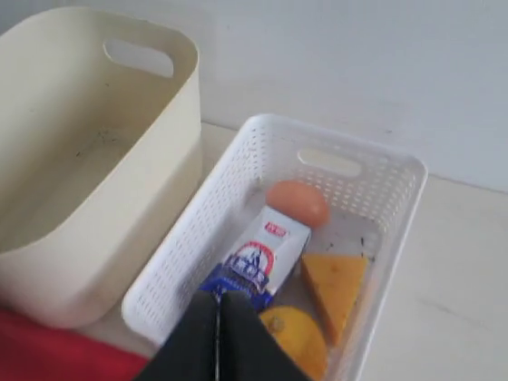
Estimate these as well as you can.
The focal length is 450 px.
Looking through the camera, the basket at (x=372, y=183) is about 37.1 cm away.
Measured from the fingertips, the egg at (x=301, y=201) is 27.1 cm away.
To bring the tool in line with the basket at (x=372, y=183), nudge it right.
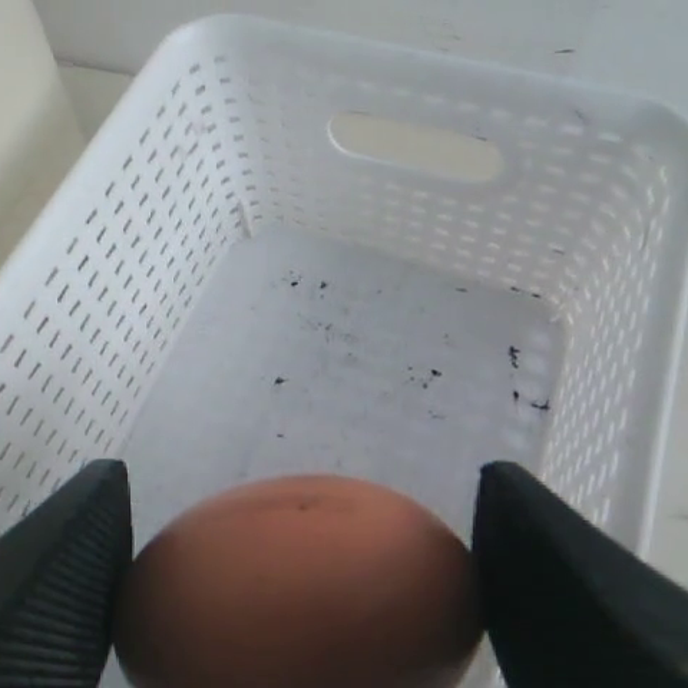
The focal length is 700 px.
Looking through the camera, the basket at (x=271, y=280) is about 26.4 cm away.
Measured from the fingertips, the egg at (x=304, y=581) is 2.7 cm away.
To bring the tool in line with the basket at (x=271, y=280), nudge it left.
